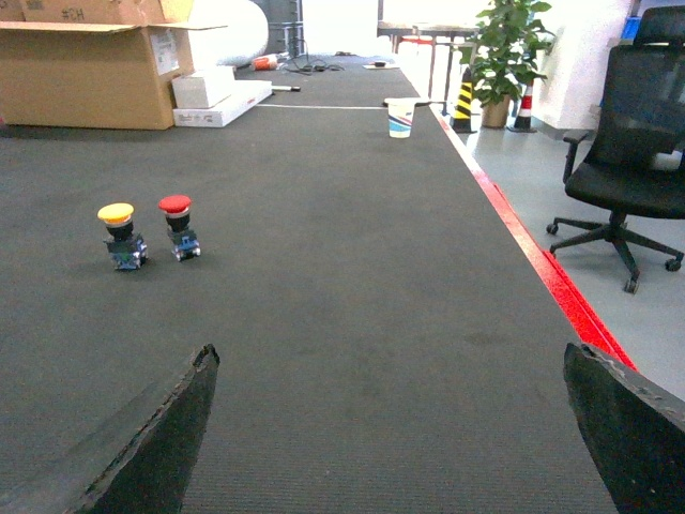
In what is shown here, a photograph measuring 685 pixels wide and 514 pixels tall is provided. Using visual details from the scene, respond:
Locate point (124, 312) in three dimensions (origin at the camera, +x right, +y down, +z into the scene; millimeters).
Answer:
(-243, 51, 463)

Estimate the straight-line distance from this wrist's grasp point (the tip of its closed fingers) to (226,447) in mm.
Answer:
272

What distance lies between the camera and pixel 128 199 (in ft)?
2.42

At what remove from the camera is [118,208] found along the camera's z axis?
51.1 cm

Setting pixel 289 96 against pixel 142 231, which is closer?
pixel 142 231

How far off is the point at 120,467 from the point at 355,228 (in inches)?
23.76

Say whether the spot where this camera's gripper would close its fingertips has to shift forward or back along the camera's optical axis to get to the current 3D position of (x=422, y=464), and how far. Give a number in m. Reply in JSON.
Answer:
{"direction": "forward", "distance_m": 0.215}

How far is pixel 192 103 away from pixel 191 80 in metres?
0.06

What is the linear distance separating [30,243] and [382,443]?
56.3cm

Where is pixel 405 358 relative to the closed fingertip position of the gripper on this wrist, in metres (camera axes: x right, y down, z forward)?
(0.043, 0.066, 0.308)

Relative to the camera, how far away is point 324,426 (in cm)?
34.2

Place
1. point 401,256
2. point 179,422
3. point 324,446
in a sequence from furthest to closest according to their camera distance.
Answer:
1. point 401,256
2. point 324,446
3. point 179,422

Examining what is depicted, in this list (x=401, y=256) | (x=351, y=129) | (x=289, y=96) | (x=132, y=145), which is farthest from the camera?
(x=289, y=96)

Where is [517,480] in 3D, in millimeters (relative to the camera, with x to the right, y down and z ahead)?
(120, 154, 306)

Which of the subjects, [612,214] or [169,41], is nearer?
[169,41]

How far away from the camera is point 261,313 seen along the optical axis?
1.529 feet

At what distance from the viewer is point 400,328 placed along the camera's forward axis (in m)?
0.45

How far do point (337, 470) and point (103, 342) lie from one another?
10.57 inches

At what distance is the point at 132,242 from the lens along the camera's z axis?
0.52 m

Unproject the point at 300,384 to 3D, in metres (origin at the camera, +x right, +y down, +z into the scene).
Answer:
(-0.044, 0.105, 0.378)

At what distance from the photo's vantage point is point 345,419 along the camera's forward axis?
1.141 ft

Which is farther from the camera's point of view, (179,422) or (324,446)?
(324,446)

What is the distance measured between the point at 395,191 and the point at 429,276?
0.980ft

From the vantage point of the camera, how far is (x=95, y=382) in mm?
377

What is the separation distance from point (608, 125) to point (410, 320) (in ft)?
6.81

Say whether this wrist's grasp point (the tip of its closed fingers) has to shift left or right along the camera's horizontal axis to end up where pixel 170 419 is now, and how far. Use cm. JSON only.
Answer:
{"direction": "left", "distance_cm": 4.1}

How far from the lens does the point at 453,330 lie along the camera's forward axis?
1.466 feet
